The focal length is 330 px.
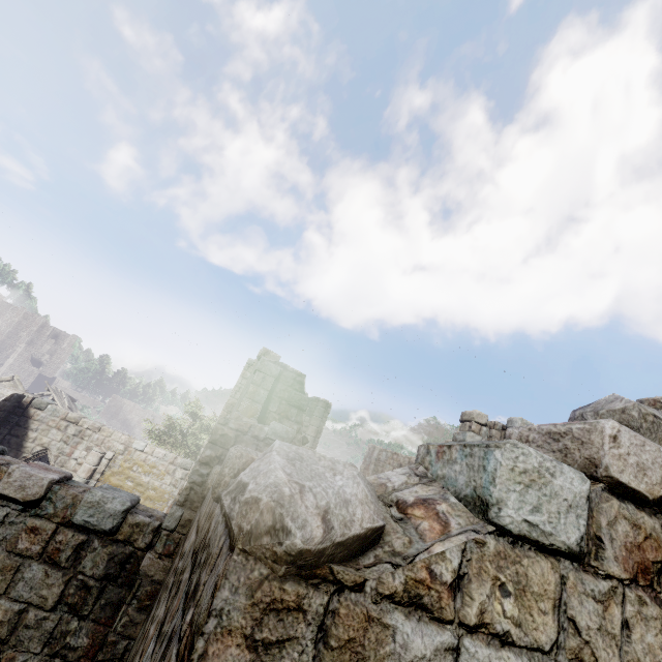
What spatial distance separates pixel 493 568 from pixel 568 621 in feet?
1.78

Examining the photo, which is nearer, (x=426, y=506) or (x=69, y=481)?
(x=426, y=506)

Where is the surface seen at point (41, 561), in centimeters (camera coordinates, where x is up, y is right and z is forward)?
(-329, -414, 473)

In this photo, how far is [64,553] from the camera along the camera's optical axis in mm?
4836

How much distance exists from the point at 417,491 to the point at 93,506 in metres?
5.36

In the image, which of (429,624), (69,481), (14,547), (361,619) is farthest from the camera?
(69,481)

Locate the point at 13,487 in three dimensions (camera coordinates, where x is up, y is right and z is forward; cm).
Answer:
(-228, -462, 482)

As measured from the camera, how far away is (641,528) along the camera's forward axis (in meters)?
2.11

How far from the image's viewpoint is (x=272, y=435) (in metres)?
5.91

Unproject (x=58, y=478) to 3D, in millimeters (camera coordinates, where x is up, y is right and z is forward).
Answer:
(-2296, -4246, 5156)

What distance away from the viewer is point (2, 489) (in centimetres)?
478

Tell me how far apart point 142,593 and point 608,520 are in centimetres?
578

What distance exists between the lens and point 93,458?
16.3 metres

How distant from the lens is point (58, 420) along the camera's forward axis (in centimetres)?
1666

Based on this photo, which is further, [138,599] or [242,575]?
[138,599]

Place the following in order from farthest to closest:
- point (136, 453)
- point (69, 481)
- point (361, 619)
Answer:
point (136, 453) → point (69, 481) → point (361, 619)

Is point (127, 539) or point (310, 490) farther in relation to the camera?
point (127, 539)

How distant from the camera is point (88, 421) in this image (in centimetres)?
1706

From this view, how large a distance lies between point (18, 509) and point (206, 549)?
4.83 meters

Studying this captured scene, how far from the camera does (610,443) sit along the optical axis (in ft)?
7.16

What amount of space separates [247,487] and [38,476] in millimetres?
5447

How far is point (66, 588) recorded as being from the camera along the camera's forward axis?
15.6 feet

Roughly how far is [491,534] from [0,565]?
6501mm
